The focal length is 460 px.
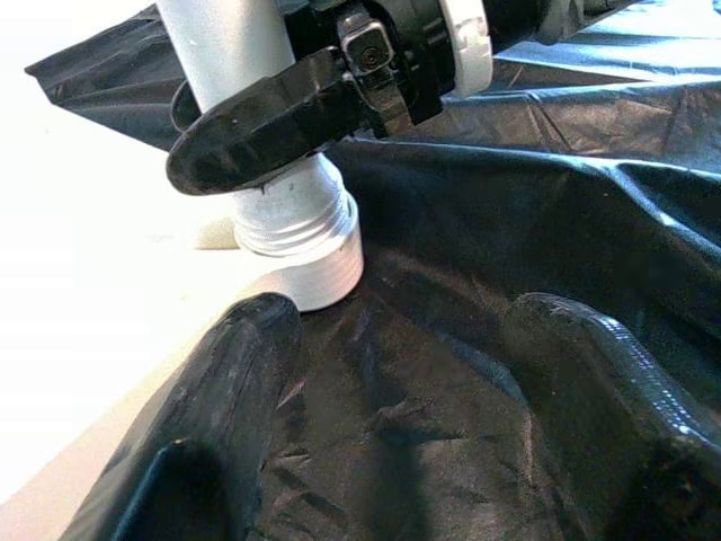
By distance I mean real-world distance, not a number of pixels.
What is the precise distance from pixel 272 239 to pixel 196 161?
5.6cm

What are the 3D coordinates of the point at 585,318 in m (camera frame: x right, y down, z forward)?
(0.037, 0.008, 0.077)

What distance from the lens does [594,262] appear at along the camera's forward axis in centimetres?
19.6

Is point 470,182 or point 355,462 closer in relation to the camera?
point 355,462

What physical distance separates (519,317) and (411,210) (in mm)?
155

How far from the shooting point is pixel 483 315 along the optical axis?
7.70 inches

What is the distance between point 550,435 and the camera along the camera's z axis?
3.24 inches

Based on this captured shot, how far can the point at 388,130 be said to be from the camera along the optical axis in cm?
14.4

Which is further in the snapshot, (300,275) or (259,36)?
(300,275)

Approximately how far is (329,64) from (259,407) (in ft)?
0.327

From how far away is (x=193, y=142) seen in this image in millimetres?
138

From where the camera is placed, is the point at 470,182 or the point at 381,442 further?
the point at 470,182

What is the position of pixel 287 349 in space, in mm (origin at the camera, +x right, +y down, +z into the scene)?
(-15, 15, 88)

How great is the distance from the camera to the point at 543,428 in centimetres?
8.5

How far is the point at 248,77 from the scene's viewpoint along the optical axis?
0.467 ft

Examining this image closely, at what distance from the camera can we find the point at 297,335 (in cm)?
9.8

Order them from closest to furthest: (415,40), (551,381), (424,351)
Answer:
(551,381), (415,40), (424,351)

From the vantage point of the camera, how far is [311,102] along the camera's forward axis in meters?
0.132

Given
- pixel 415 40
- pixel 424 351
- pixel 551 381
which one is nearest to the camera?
pixel 551 381

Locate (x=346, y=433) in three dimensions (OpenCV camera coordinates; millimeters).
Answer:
(-7, 61, 172)

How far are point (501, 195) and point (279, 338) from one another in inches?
7.02

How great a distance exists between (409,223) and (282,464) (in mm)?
130

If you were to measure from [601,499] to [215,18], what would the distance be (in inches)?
5.86
